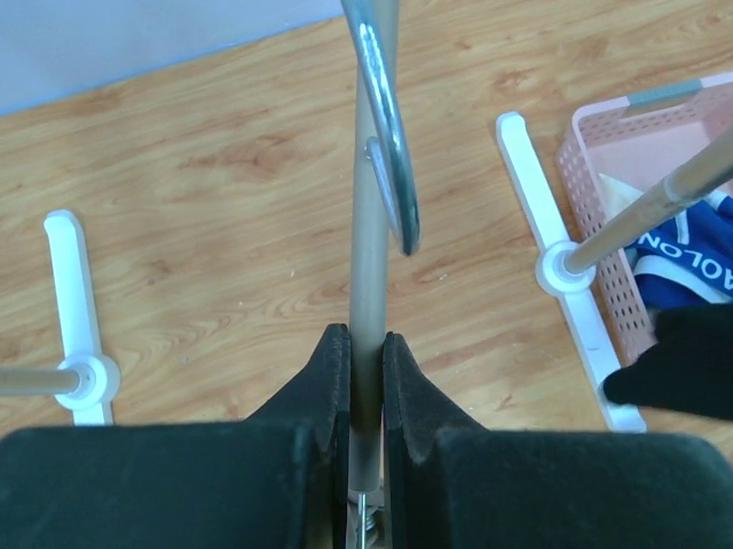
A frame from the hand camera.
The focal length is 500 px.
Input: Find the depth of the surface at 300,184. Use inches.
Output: 22.3in
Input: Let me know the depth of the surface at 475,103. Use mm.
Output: 584mm
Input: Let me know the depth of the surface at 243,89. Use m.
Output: 0.591m
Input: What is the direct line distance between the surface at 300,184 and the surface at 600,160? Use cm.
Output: 34.7cm
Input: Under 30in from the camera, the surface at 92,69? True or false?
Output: True
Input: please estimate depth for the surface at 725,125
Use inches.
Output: 21.4in
